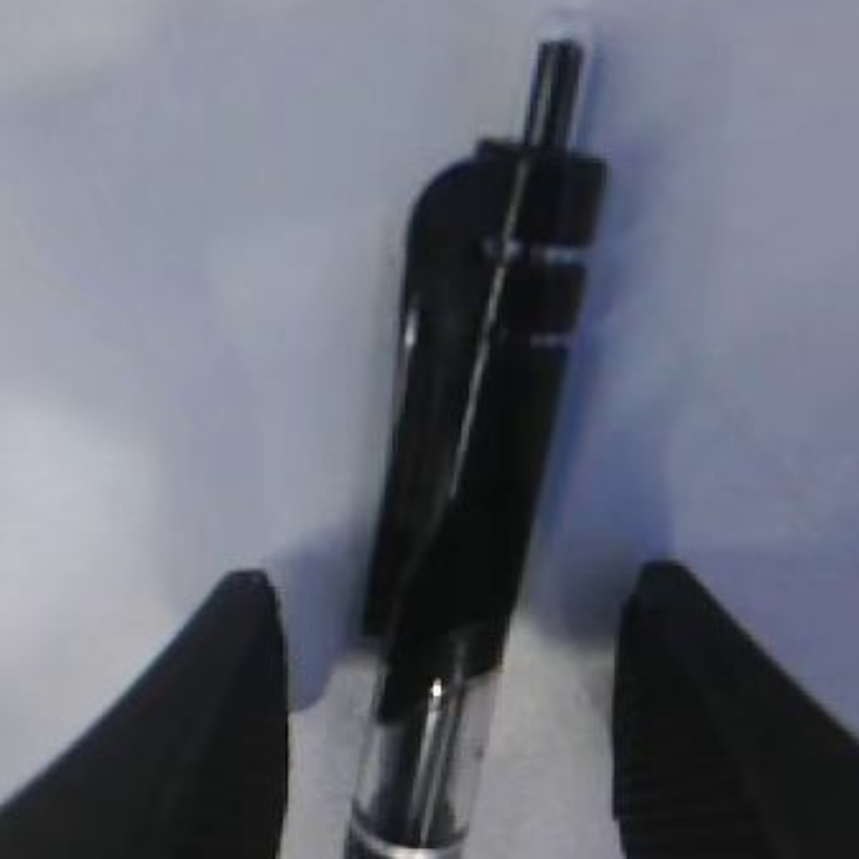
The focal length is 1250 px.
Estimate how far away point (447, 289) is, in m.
0.11
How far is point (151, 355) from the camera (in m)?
0.12
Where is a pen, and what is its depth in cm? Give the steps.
Location: (475, 442)
Opposite edges: (380, 507), (528, 537)
Size in pixels = sqrt((528 - 380)^2 + (537 - 507)^2) = 151 px
Real size ≈ 1.4 cm
Distance from the camera = focal length * real size / size in pixels = 1250 * 1.4 / 151 = 11.6 cm
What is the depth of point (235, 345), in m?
0.12
